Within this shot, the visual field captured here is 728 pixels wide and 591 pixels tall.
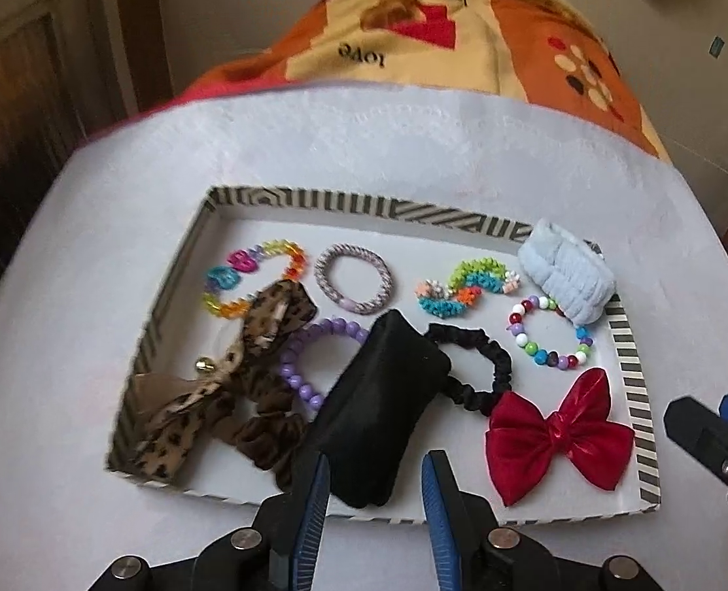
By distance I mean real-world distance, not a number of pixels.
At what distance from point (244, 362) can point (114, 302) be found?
0.442ft

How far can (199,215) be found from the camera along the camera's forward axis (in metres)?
0.281

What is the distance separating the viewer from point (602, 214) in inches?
14.37

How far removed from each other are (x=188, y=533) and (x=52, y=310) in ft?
0.702

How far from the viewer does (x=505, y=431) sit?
0.721 ft

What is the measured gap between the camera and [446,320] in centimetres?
28.3

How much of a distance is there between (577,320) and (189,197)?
33.8cm

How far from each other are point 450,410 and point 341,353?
0.078 m

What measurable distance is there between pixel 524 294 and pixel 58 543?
0.382 metres

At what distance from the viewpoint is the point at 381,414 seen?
19.4 cm

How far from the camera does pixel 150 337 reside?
221 millimetres

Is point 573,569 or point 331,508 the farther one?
point 331,508

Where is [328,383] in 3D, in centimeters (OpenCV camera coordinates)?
(-2.2, 5.4, 24.4)

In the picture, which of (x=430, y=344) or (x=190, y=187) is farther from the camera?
(x=190, y=187)

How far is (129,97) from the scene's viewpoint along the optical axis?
55.7cm

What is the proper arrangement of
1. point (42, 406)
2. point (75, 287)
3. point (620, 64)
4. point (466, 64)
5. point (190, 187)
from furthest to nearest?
point (620, 64), point (466, 64), point (190, 187), point (75, 287), point (42, 406)

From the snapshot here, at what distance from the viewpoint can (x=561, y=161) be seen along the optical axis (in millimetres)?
370

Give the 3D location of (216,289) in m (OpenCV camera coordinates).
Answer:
(-0.107, -0.007, 0.279)

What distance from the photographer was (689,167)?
68.3 centimetres

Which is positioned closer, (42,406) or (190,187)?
(42,406)

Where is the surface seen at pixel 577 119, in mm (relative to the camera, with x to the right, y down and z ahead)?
(237, -211, 384)

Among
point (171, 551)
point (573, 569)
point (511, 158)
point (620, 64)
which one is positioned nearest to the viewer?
point (573, 569)

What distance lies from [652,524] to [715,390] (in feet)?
0.576
